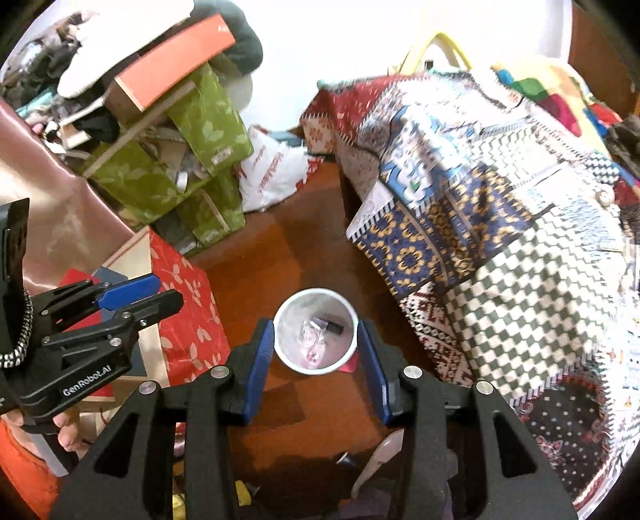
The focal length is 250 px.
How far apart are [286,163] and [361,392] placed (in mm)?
775

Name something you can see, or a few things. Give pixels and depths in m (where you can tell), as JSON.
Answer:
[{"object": "small bottle", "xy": [328, 326], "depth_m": 0.654}, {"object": "orange box", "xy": [176, 60]}, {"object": "white plastic shopping bag", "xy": [272, 168], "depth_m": 0.821}]

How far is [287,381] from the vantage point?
0.64 metres

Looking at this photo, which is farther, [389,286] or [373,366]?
[389,286]

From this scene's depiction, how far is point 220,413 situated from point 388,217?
1.099ft

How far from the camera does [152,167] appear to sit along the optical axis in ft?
1.58

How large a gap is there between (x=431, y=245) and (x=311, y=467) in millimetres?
642

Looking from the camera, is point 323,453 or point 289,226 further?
point 289,226

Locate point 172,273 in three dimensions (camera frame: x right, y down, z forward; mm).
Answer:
(-375, 23, 586)

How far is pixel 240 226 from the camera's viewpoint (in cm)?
90.3

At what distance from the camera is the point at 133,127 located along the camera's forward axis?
369mm

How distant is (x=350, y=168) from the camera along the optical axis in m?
0.45

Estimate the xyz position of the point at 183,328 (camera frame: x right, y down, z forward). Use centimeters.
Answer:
(-30.5, 15.0, 51.0)

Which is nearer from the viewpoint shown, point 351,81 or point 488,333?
point 488,333

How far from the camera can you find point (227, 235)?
2.955 ft

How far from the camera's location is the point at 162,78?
0.28m

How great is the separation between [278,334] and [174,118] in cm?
54.3

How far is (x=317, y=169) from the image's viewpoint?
3.185 ft
